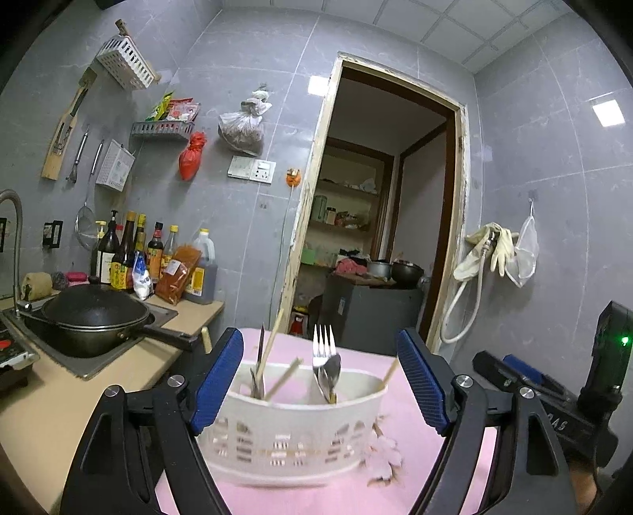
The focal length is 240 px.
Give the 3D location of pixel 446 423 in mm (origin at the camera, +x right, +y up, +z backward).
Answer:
(43, -52, -61)

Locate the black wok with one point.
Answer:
(93, 317)

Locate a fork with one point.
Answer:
(325,348)

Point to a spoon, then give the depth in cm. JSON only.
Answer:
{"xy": [330, 372], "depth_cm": 21.4}

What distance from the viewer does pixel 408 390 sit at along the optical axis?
441 millimetres

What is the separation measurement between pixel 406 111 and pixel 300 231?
1.377 meters

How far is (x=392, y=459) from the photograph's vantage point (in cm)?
23.6

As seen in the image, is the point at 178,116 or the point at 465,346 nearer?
the point at 178,116

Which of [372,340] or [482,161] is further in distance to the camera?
[372,340]

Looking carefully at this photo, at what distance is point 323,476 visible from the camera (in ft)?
0.604

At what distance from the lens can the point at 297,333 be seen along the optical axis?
1801 mm

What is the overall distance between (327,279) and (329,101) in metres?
1.186

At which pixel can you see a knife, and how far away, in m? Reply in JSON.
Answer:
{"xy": [260, 368], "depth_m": 0.221}

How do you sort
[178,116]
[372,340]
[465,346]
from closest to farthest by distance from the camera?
[178,116] → [465,346] → [372,340]

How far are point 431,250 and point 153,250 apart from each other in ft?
4.884

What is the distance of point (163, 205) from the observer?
0.786 m

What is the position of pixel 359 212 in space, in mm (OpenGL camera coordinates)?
(401, 527, -2294)

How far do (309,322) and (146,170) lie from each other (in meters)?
1.600

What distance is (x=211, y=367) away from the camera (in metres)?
0.083

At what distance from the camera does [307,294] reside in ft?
7.162

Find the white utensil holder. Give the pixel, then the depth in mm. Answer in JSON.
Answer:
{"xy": [292, 419], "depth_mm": 164}

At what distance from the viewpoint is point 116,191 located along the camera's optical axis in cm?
65.2
